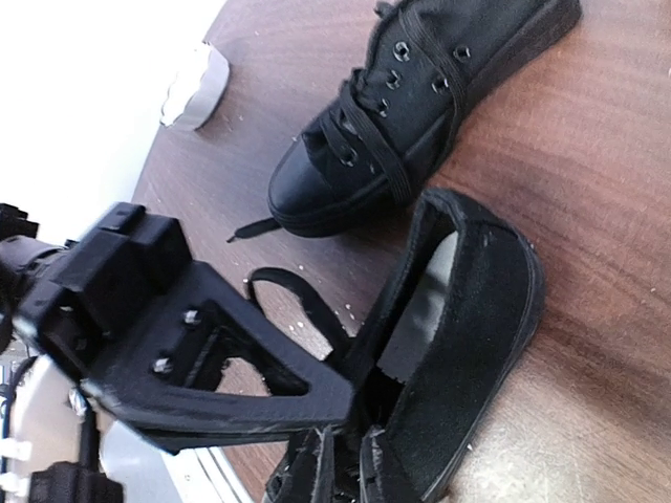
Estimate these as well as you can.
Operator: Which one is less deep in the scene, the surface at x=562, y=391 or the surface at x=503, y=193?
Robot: The surface at x=562, y=391
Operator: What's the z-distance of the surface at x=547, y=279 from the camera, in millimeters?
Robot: 149 millimeters
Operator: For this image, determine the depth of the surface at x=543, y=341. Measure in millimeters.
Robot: 144 millimeters
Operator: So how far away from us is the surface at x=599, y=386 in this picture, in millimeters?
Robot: 121 millimeters
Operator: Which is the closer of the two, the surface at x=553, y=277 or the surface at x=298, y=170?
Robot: The surface at x=553, y=277
